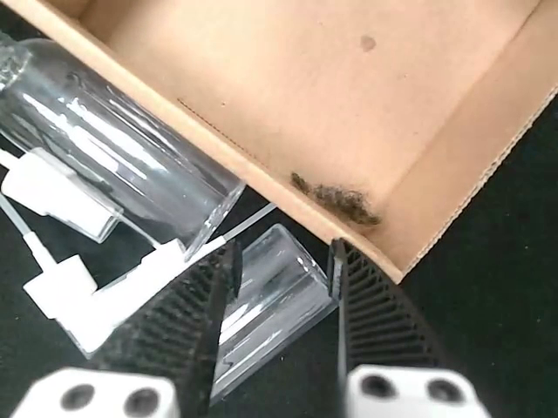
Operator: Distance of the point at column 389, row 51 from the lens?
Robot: 17.2 cm
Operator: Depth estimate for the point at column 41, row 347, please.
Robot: 18.0 cm
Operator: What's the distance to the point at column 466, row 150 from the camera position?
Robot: 14.3 cm
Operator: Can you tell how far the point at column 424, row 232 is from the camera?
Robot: 13.5 cm
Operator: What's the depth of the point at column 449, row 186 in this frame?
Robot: 13.8 cm
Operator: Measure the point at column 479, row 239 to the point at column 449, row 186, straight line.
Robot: 6.3 cm
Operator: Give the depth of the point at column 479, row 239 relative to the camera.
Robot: 18.6 cm
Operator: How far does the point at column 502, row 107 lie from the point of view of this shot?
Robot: 14.0 cm
